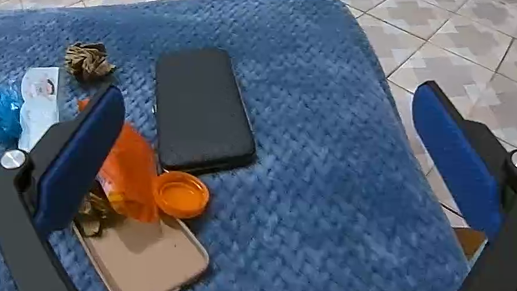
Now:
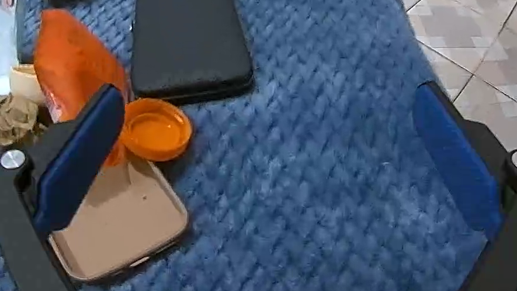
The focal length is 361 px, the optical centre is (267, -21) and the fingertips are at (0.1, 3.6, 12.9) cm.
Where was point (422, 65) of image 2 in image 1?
[394, 134]
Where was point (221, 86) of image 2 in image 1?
[230, 160]
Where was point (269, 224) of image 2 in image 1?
[269, 262]
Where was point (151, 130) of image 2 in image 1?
[177, 195]
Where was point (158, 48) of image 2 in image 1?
[177, 128]
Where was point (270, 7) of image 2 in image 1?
[267, 91]
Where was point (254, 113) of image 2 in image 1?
[256, 180]
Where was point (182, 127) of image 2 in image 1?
[201, 193]
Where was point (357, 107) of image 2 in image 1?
[337, 174]
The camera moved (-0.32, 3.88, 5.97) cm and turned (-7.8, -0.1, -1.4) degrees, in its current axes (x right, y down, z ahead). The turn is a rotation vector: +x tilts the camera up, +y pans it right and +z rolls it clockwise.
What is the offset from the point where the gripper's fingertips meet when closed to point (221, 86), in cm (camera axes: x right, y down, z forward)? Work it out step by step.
In image 1: (230, 160)
Lens distortion: too large to triangulate
Estimated depth ~ 21.4 cm
Right of the camera ~ -2.8 cm
Down from the camera ~ 6.6 cm
Offset = (right, down, depth) - fingertips = (-2.8, 6.6, 21.4) - (0.1, 3.6, 12.9) = (-2.9, 3.0, 8.5) cm
Would the fingertips close on that exact spot? no
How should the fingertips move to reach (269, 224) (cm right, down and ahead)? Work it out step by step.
In image 1: (269, 262)
Lens distortion: too large to triangulate
Estimated depth ~ 14.9 cm
Right of the camera ~ 0.1 cm
Down from the camera ~ 12.2 cm
Offset = (right, down, depth) - fingertips = (0.1, 12.2, 14.9) - (0.1, 3.6, 12.9) = (0.0, 8.6, 2.0) cm
Would the fingertips close on that exact spot? no
